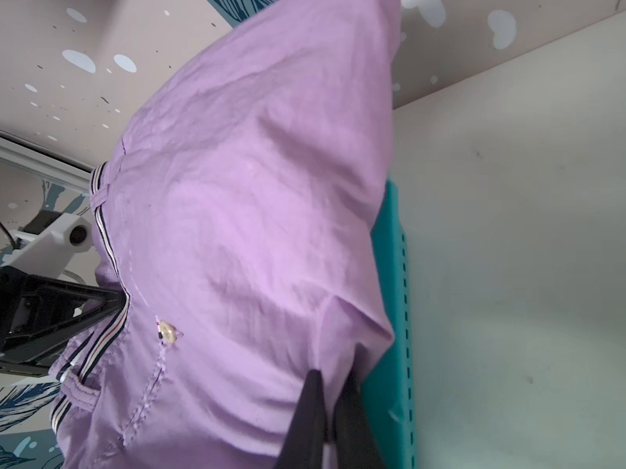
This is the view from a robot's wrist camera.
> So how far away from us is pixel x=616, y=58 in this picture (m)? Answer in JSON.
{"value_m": 0.157}
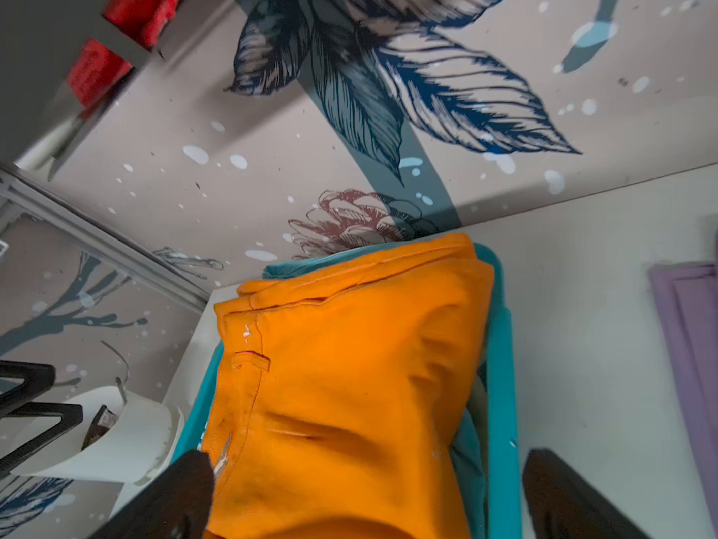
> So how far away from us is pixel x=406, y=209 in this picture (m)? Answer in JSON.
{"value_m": 0.463}
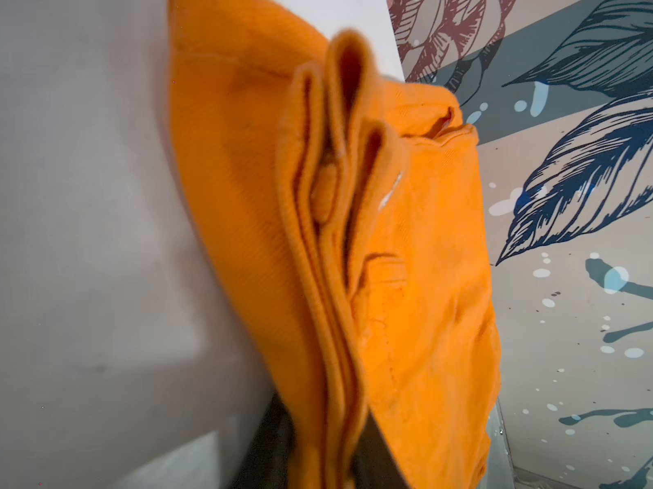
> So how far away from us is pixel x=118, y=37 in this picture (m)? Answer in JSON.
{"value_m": 0.066}
